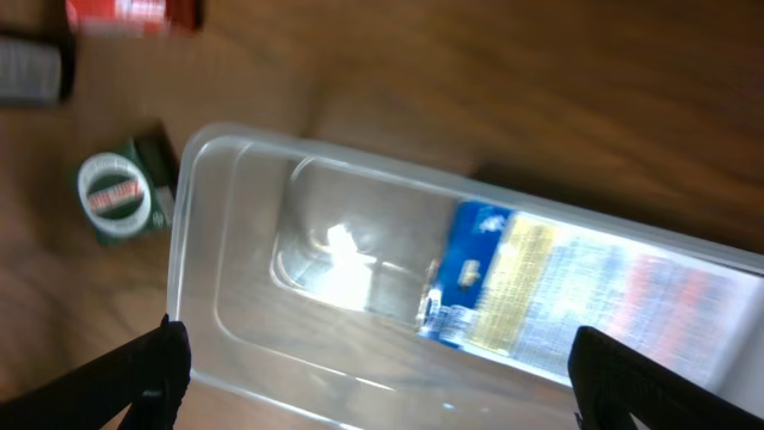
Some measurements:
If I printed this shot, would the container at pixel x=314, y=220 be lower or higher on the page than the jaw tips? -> higher
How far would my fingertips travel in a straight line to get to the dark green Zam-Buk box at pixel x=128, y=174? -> 245 millimetres
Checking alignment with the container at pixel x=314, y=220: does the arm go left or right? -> left
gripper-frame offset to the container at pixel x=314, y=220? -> 46 millimetres left, 47 millimetres down, 175 millimetres forward
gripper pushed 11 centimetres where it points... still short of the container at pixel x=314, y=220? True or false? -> true
